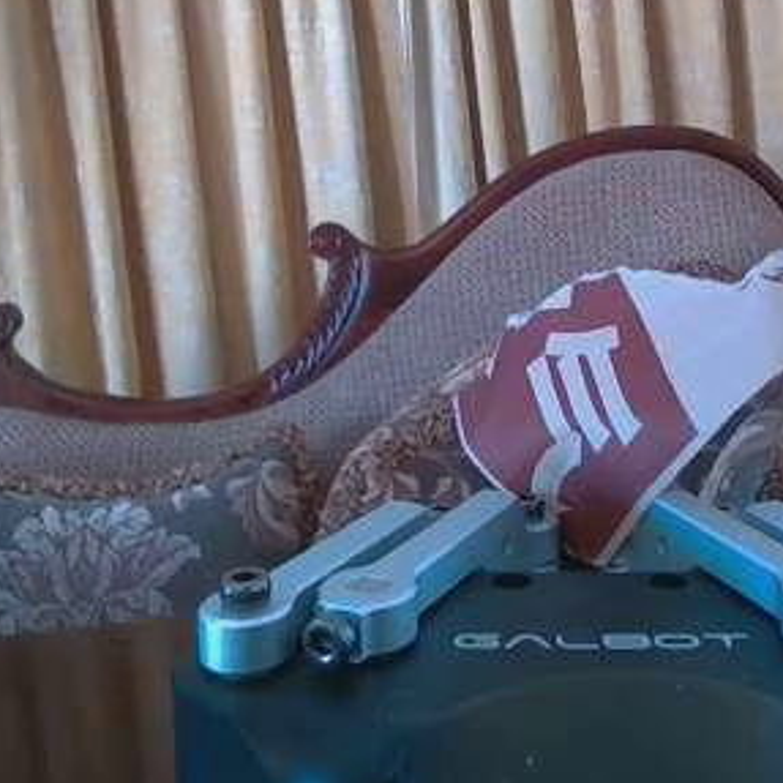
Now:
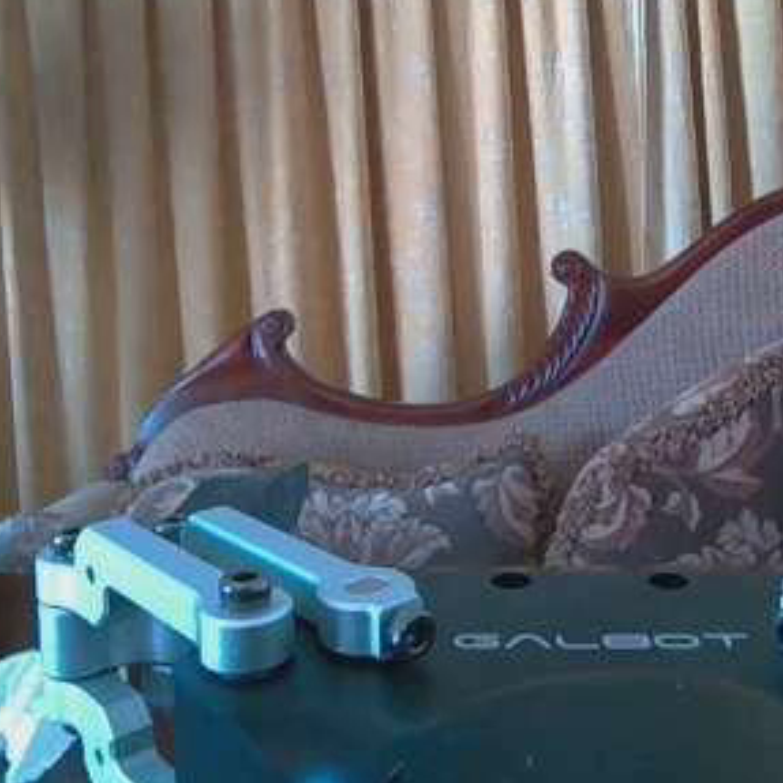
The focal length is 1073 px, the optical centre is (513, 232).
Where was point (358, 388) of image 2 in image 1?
[113, 386]
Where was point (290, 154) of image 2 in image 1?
[20, 128]
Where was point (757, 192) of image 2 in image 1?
[530, 152]
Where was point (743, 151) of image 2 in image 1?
[517, 111]
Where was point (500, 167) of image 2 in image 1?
[260, 136]
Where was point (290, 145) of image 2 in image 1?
[19, 118]
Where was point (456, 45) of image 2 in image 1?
[205, 3]
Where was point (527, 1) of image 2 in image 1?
out of view
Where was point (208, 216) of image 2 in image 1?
out of view
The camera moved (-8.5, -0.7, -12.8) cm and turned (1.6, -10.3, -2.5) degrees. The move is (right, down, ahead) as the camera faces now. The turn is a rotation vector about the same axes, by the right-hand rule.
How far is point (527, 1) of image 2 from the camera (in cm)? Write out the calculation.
Same point in image 1: out of view, so can't triangulate
Estimated depth ≈ 243.3 cm
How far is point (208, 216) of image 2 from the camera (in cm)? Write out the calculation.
Same point in image 1: out of view, so can't triangulate
Estimated depth ≈ 255.8 cm
